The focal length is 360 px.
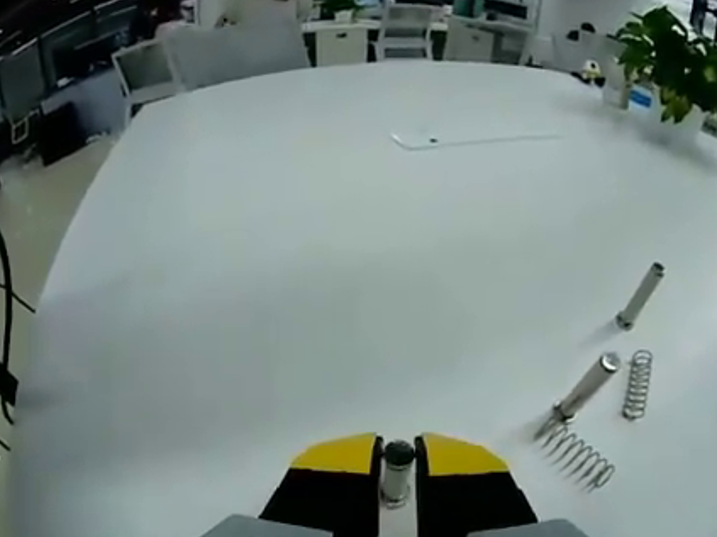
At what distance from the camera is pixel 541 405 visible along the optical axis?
181 millimetres

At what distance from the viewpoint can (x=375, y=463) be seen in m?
0.089

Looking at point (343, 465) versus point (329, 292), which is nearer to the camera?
point (343, 465)

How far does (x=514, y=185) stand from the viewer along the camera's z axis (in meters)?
0.369

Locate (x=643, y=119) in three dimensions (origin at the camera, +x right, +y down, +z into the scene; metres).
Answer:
(0.788, -0.436, 0.712)

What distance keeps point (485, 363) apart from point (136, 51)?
2415 mm

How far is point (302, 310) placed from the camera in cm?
24.5

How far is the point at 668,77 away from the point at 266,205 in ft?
2.673

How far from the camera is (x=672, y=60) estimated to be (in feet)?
1.418

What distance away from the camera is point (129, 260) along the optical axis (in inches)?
11.59

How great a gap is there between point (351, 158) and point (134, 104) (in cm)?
230.8

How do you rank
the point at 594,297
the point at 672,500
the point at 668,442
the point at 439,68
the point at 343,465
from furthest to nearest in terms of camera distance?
the point at 439,68 > the point at 594,297 > the point at 668,442 > the point at 672,500 > the point at 343,465

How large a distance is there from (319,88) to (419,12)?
2.460 metres

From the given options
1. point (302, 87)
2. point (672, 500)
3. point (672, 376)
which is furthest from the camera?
point (302, 87)

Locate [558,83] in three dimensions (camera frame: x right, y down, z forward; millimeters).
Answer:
(606, -589, 887)

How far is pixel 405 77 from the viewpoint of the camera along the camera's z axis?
768 mm

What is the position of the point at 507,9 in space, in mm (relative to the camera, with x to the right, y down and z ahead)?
(2393, -4530, 4602)

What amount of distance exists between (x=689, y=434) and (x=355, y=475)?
0.234 m

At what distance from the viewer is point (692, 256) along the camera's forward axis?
0.275m

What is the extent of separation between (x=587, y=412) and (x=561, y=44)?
173.6 centimetres

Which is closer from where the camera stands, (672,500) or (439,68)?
(672,500)

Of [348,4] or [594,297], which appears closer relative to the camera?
[594,297]

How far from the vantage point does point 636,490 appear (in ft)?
0.421
